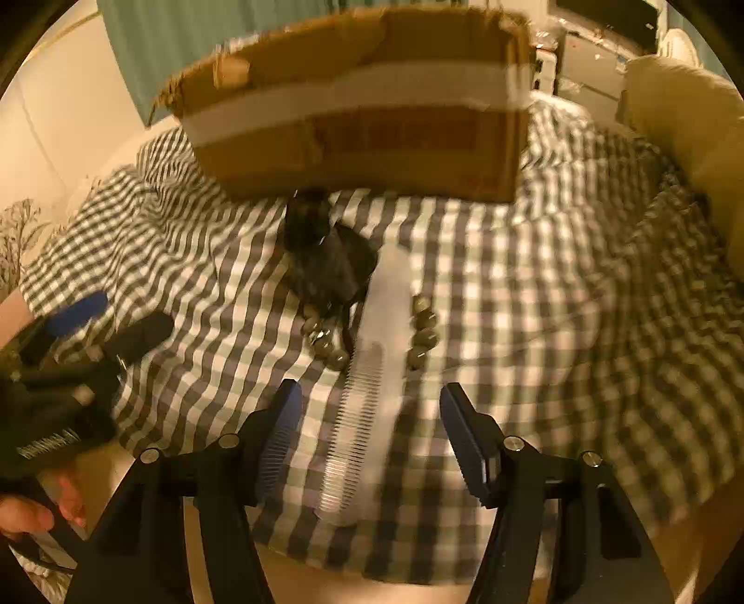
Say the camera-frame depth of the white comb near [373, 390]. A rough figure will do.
14cm
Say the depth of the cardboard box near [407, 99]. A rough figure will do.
14cm
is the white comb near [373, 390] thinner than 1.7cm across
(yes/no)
No
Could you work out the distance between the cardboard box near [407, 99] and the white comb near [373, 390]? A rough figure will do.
17cm
